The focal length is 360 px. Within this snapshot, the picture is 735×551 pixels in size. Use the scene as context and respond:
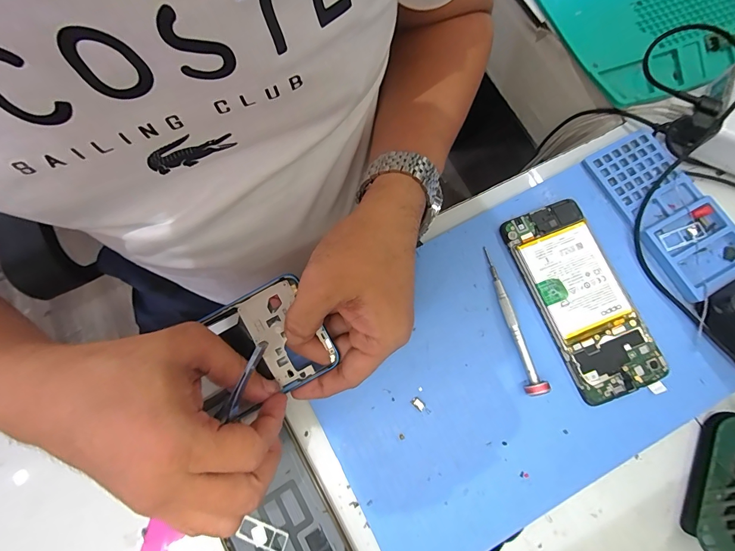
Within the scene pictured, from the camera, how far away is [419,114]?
27.8cm

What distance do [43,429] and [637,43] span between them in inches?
22.66

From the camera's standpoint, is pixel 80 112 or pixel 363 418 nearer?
pixel 80 112

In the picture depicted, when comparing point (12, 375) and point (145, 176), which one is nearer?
point (12, 375)

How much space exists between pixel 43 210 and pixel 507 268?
1.100ft

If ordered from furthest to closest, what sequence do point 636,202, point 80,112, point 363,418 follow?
1. point 636,202
2. point 363,418
3. point 80,112

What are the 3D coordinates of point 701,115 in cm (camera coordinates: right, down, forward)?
(28.6, -13.7, 30.8)

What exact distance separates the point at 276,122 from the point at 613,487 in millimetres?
360

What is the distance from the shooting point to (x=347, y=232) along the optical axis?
220 mm

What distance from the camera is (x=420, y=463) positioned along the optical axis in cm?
27.3

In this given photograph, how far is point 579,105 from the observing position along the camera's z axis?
382 mm

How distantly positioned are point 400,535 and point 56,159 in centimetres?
32.5

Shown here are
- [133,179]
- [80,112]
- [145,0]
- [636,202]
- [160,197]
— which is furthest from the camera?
[636,202]

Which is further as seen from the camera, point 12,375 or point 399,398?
point 399,398

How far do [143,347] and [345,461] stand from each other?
164 mm

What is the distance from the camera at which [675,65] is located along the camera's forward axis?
14.05 inches

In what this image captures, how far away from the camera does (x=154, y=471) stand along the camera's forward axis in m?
0.17

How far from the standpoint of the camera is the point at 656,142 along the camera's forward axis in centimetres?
32.4

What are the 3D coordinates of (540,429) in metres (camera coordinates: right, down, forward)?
(0.134, 0.119, 0.278)

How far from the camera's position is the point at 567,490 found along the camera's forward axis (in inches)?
10.76

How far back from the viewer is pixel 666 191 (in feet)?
1.03

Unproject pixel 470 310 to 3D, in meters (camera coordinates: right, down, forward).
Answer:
(0.086, 0.029, 0.299)

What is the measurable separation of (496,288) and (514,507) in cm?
16.6
